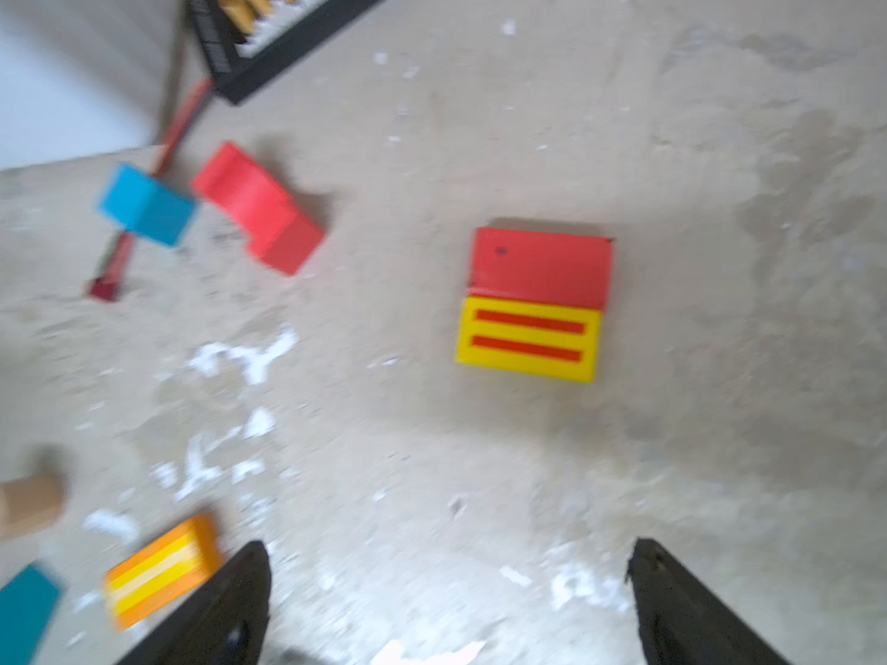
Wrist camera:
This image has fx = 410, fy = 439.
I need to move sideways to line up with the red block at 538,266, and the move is 0.042 meters to the right.
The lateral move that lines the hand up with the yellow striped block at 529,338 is 0.037 meters to the right.
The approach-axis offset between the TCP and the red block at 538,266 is 0.109 meters.
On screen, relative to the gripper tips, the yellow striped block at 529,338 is higher.
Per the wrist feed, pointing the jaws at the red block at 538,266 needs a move up.
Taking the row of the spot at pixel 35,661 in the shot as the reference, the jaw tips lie above it.
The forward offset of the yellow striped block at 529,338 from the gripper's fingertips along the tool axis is 0.093 meters.
